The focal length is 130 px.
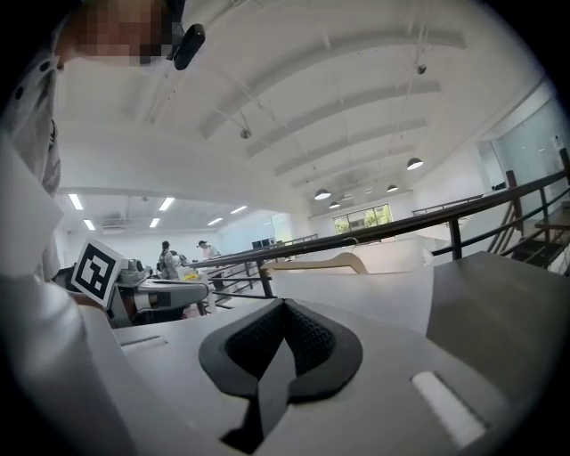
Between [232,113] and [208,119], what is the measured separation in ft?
1.771

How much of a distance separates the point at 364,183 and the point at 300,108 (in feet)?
15.803

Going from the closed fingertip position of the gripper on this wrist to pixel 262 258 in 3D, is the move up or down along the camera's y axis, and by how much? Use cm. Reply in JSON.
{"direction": "down", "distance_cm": 16.5}

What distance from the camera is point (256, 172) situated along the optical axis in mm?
4068

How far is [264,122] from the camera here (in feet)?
8.566

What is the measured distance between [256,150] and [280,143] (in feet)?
2.330

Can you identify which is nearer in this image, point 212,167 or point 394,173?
point 212,167

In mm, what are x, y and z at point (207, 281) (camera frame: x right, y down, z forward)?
(-869, 541, 1299)

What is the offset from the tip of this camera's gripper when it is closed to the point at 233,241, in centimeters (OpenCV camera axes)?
(-246.6, 39.6, 592.6)

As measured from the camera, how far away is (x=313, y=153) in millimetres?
4174

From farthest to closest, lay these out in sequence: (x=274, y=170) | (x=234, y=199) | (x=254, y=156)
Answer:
(x=274, y=170) → (x=254, y=156) → (x=234, y=199)

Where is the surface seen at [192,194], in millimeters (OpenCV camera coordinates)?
(-1709, -683, 2120)

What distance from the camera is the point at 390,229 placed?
2.077 ft

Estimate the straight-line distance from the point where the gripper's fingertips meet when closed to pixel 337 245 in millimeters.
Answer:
750

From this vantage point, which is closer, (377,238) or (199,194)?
(377,238)

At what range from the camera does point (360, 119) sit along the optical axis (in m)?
2.805

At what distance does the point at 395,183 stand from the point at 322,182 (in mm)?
3593

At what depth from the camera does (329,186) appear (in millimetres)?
6285

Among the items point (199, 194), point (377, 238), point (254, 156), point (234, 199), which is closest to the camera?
point (377, 238)

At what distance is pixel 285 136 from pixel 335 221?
4.409 metres

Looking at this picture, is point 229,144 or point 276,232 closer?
point 229,144

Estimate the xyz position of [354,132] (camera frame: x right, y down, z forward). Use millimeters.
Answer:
(2023, -3023, 3294)

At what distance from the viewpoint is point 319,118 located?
2.646 m

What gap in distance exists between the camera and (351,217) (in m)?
6.117

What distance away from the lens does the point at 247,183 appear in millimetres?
3595

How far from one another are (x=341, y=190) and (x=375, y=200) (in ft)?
5.670

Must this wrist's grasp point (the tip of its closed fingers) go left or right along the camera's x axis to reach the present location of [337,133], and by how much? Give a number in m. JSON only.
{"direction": "right", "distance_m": 1.509}
